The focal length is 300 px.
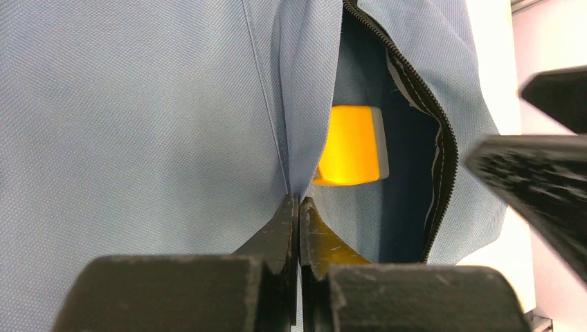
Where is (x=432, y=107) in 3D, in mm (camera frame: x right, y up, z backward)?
(65, 29, -146)

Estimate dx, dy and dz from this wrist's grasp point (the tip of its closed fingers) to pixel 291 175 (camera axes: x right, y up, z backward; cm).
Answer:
(-0.3, 1.5, 0.2)

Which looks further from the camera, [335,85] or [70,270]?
[335,85]

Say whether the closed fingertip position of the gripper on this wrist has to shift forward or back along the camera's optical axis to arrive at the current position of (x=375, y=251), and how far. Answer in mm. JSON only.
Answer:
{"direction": "forward", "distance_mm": 35}

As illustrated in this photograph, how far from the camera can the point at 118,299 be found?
0.031 m

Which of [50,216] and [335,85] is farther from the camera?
[335,85]

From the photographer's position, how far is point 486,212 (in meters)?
0.172

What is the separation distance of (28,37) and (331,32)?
12.3cm

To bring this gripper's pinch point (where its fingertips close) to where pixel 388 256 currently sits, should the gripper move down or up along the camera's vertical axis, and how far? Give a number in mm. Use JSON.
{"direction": "down", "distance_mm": 37}

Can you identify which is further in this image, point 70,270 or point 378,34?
point 378,34

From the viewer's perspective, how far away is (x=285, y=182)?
0.548 ft

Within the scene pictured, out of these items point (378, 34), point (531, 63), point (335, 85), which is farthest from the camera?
point (531, 63)

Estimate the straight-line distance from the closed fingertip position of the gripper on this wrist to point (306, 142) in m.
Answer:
0.032

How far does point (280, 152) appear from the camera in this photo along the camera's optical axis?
0.166 meters

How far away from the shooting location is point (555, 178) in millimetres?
82

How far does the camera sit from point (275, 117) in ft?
0.536

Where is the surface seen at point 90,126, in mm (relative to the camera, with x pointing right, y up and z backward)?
(-90, 17, -127)

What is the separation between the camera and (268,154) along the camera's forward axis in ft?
0.534

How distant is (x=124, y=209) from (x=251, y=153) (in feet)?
0.211

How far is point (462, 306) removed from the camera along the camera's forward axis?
3.0cm

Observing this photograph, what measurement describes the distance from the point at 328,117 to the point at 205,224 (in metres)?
0.080

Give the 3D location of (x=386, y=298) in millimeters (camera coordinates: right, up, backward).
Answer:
(9, -14, -31)

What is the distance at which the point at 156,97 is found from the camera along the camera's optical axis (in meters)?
0.138

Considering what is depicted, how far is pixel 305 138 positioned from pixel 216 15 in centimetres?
7.7

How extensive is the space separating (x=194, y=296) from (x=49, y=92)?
13.5 centimetres

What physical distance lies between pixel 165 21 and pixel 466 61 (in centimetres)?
15.6

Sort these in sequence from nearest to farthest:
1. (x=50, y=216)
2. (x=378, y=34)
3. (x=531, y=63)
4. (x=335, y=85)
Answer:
(x=50, y=216)
(x=378, y=34)
(x=335, y=85)
(x=531, y=63)
